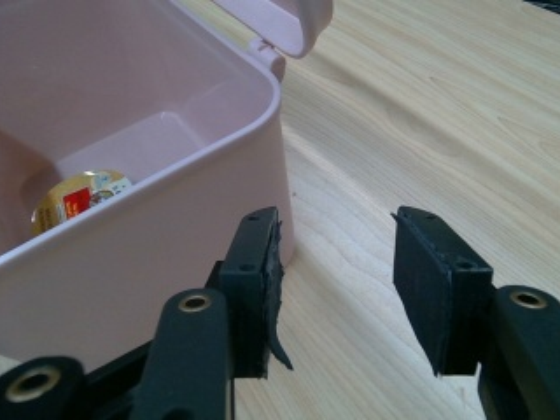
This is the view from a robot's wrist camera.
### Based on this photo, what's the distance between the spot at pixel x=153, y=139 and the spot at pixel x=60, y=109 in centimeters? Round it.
About 7 centimetres.

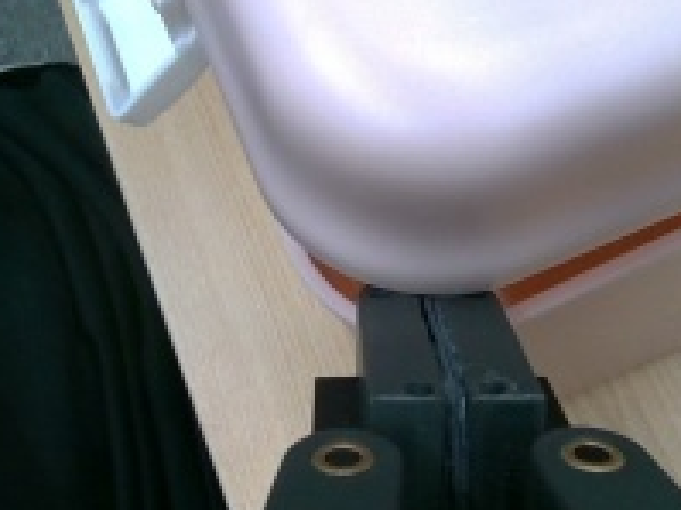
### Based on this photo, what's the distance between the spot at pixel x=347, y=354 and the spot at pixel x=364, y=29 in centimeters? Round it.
About 17 centimetres.

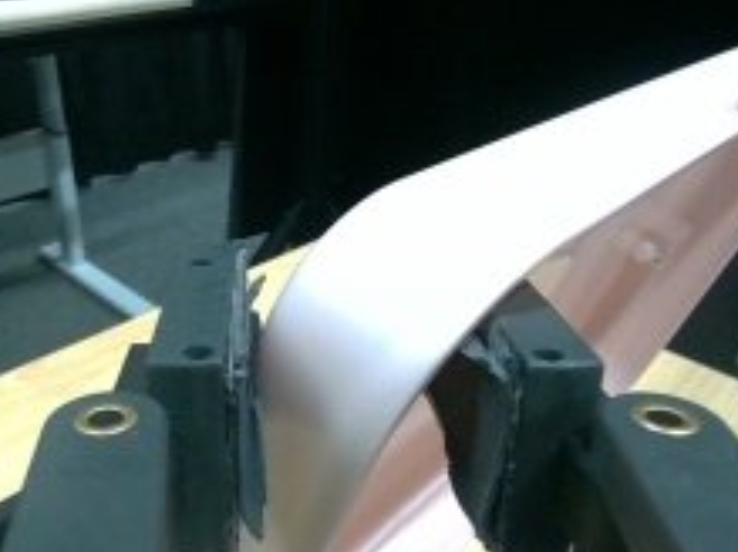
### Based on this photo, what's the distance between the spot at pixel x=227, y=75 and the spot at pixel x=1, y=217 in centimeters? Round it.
About 93 centimetres.

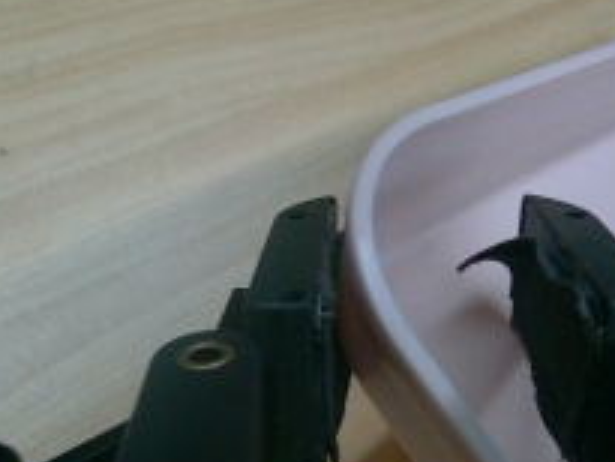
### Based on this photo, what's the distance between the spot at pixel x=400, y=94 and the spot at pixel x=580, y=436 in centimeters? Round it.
About 19 centimetres.

